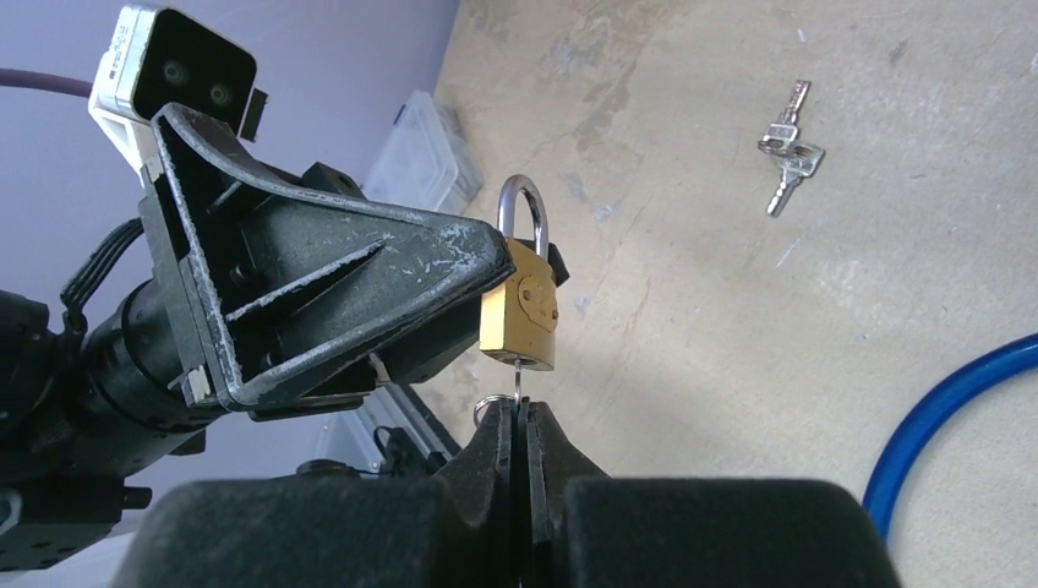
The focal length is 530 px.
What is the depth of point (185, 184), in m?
0.160
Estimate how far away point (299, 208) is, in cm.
16.1
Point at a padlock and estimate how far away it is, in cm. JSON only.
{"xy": [520, 305], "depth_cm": 14.3}
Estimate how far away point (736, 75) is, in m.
0.319
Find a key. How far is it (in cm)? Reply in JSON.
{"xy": [784, 129], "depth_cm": 29.0}
